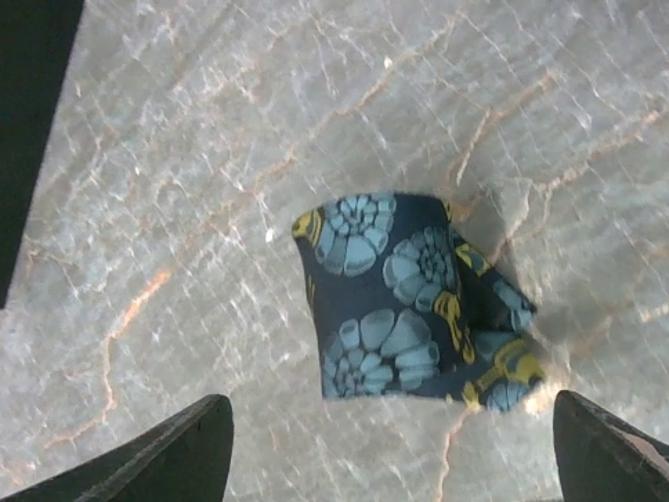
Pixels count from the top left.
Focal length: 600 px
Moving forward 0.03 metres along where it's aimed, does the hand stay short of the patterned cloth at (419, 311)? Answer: Yep
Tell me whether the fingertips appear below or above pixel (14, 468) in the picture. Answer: Above
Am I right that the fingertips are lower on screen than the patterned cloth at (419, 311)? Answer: Yep
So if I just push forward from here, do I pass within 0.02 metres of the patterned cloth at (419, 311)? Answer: Nope
